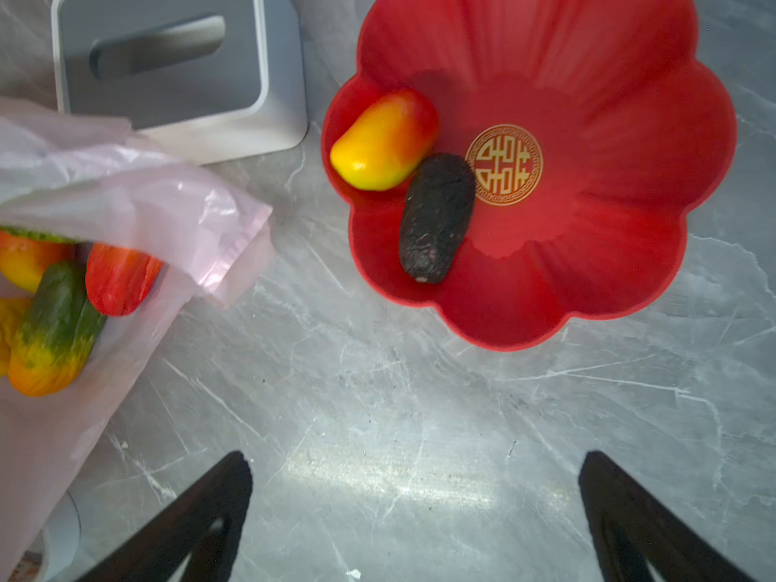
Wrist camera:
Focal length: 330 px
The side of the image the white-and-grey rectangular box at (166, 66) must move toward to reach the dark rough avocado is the right.
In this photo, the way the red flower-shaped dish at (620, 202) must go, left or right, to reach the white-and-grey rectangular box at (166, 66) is left.
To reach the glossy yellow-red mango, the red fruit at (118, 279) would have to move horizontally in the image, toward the right.
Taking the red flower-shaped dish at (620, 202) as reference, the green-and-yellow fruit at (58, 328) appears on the left side in the photo.
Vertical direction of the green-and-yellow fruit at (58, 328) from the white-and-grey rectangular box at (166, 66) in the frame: down
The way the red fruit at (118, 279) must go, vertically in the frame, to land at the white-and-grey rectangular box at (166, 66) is up.
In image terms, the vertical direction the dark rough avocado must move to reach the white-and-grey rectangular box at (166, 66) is up.
